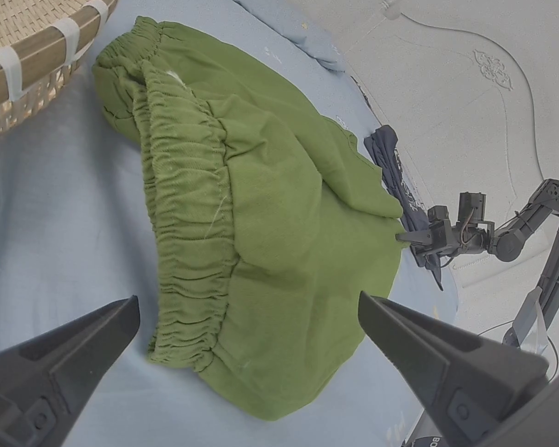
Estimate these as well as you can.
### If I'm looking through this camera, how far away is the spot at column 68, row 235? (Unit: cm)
9.2 cm.

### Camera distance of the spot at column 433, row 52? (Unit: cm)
81.0 cm.

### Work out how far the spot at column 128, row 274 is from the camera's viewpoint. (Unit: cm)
11.0 cm.

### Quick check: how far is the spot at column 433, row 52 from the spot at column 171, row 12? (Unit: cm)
113.2 cm.

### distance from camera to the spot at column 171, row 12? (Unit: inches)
9.0 in.

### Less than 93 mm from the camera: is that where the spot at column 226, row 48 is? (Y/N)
N.

